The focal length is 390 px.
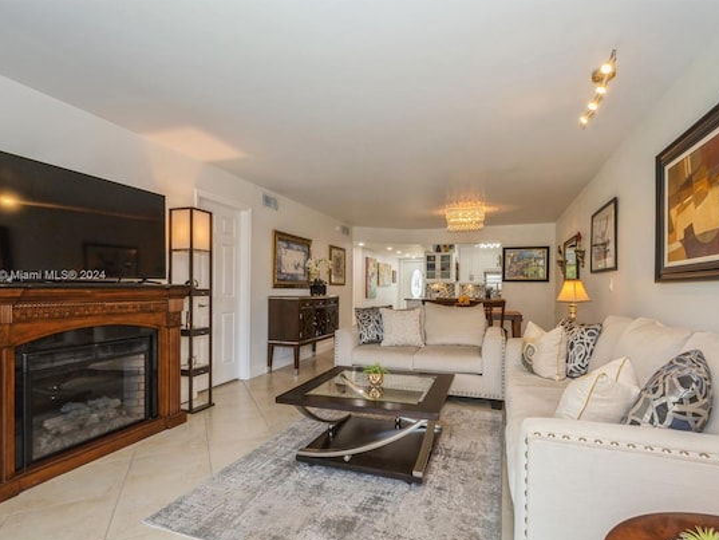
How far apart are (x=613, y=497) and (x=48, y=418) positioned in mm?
2960

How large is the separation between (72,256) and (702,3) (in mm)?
3699

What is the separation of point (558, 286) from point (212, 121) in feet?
21.1

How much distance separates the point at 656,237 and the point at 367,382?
2.21 metres

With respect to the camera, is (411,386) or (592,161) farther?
(592,161)

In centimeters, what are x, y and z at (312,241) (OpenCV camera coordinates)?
(-76, -45, 641)

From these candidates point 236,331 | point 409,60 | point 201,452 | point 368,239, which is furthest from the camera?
point 368,239

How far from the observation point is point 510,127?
121 inches

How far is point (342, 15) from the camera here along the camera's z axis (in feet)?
5.99

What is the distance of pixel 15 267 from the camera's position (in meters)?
2.35

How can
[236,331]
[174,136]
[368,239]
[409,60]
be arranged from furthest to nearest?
[368,239]
[236,331]
[174,136]
[409,60]

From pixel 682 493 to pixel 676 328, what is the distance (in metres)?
1.17

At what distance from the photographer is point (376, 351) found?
4025mm

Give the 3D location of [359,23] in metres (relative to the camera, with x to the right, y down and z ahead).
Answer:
(0.00, -1.16, 1.88)

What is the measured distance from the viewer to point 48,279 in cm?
253

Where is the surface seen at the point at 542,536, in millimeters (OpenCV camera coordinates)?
(615, 893, 1301)

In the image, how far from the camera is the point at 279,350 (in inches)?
217

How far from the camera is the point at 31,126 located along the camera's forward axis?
263cm

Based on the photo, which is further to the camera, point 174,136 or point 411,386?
point 174,136

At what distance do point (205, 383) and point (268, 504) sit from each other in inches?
99.6

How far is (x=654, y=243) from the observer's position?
8.84 ft

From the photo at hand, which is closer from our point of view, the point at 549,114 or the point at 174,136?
the point at 549,114

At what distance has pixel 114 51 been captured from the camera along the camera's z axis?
214 cm
